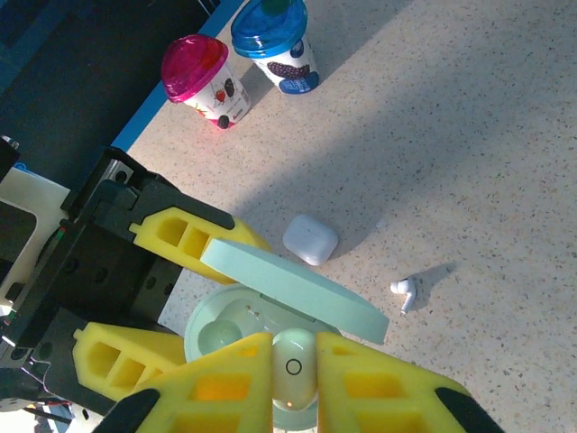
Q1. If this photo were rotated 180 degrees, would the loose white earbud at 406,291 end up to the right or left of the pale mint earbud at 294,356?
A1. left

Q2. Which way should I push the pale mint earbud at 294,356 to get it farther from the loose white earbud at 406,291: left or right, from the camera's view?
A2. left

